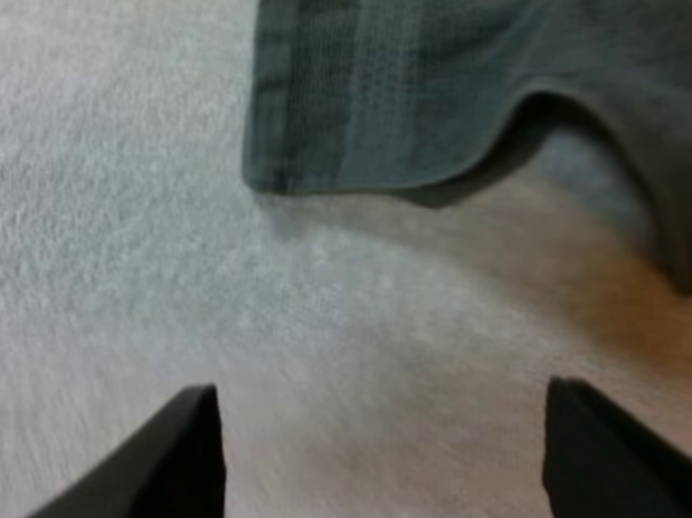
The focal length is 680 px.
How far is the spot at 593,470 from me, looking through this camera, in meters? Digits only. 0.099
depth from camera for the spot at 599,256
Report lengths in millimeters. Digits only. 283
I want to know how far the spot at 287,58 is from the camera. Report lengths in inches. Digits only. 12.3
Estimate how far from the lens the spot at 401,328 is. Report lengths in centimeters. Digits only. 27.2
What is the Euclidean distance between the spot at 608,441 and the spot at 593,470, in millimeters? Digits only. 7
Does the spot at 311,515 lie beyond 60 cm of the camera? no
